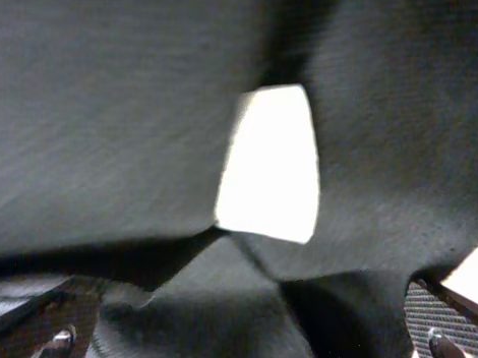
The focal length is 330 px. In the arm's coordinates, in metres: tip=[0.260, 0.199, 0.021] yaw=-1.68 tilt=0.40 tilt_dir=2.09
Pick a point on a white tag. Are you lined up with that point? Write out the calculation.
White tag: at (269, 193)
Going straight down, the gripper lands at: (271, 242)
Error right in the picture: about -0.002 m
Error up in the picture: about 0.019 m
Picture right, in the arm's axes = (cos(yaw), sin(yaw)) = (cos(-1.68), sin(-1.68)) = (-0.109, -0.994)
Picture up, in the arm's axes = (-sin(yaw), cos(yaw)) = (0.994, -0.109)
Move = error right * picture right + error up * picture up = -0.002 * (-0.109, -0.994) + 0.019 * (0.994, -0.109) = (0.019, 0.000) m
Target = tip + move = (0.260, 0.199) + (0.019, 0.000) = (0.279, 0.199) m
Distance to move = sqrt(0.019^2 + 0.000^2) = 0.019 m
Lined up (within 0.02 m)? 0.019 < 0.02, so yes
